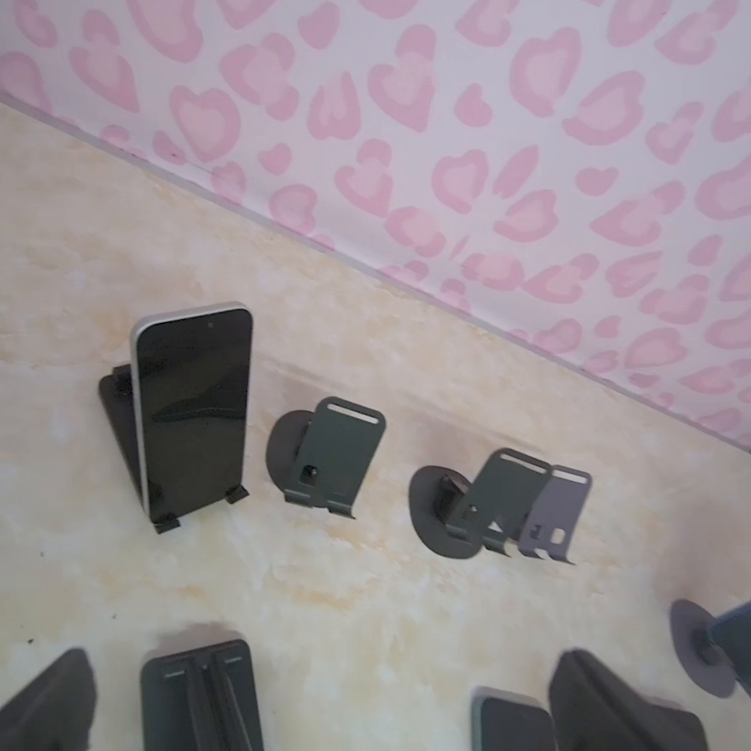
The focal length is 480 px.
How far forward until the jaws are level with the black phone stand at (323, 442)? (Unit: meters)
0.251 meters
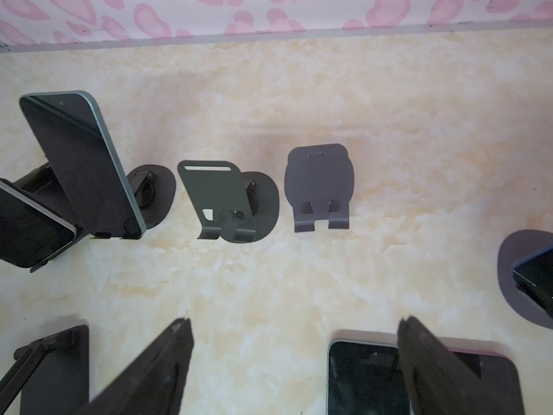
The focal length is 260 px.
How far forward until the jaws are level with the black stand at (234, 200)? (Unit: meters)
0.144 meters
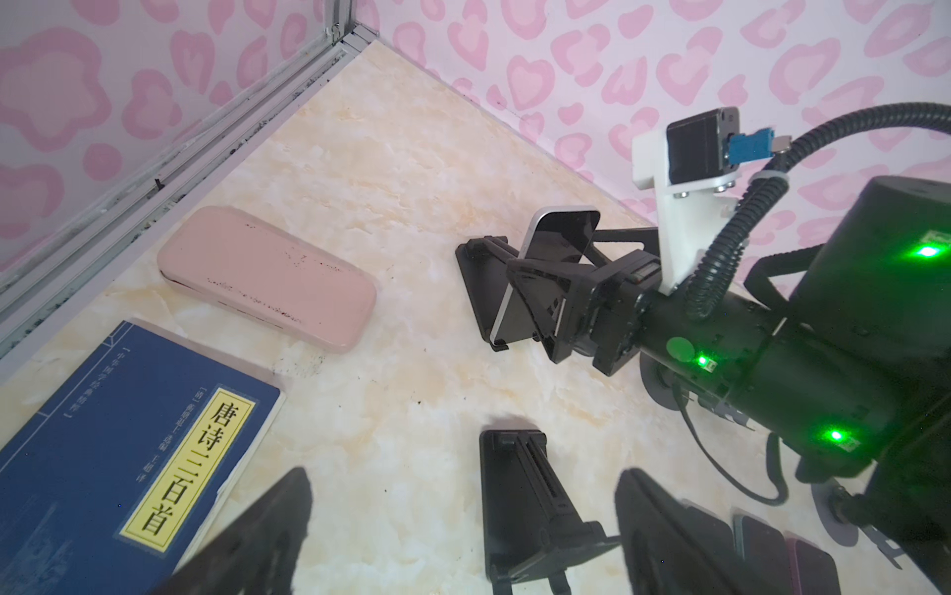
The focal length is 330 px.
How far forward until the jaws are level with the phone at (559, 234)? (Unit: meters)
0.208 meters
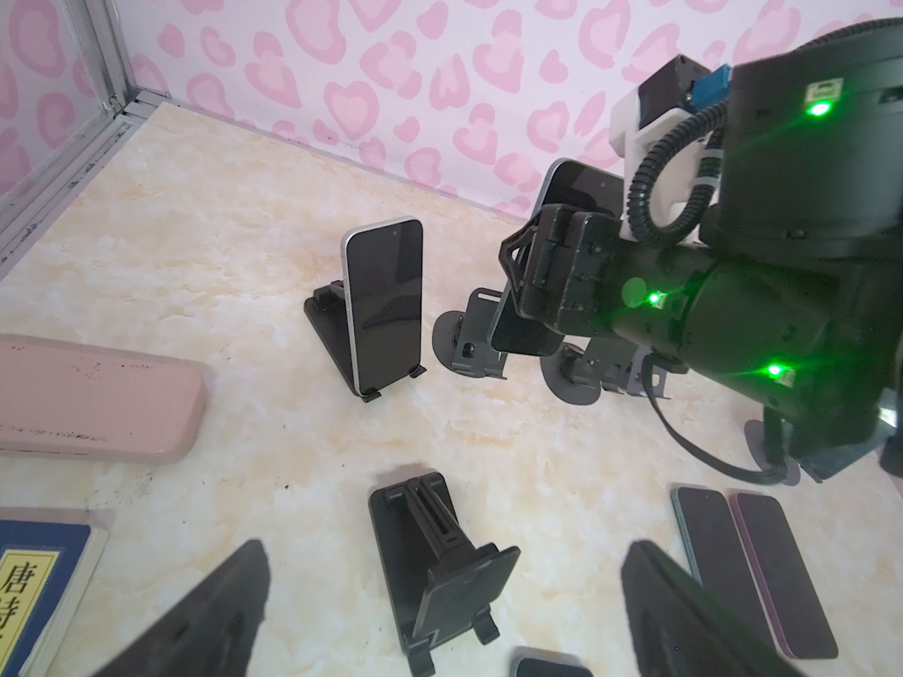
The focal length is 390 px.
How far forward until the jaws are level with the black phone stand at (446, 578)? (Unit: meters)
0.085 meters
